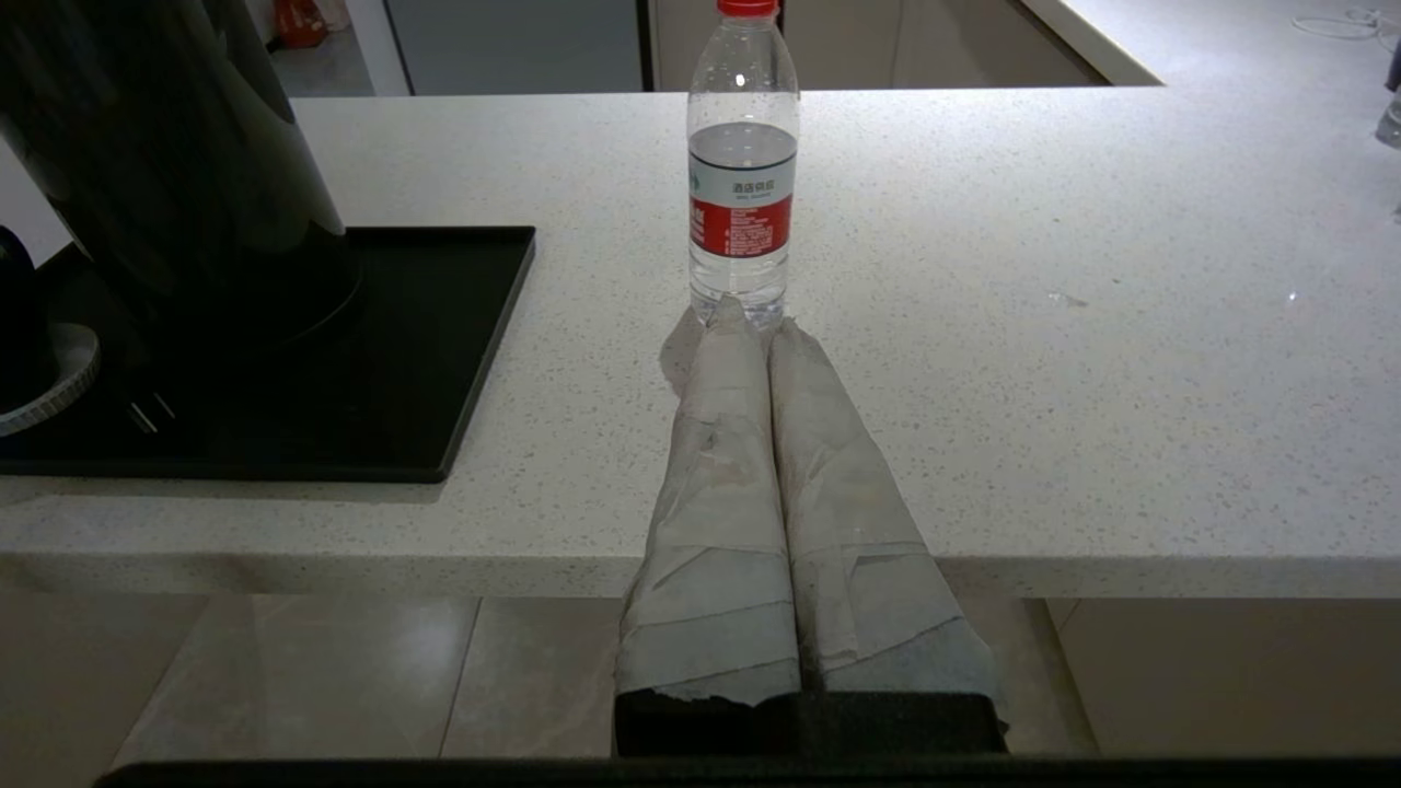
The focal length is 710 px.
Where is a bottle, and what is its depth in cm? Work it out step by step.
Location: (741, 107)
Edges: (690, 163), (795, 163)
Size in pixels = 795 - 690 = 105 px
True size ≈ 6.0 cm
Depth = focal length × true size / size in pixels = 710 × 6.0 / 105 = 40.6 cm
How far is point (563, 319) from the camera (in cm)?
48.3
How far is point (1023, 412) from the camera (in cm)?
41.6
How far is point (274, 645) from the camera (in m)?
1.17
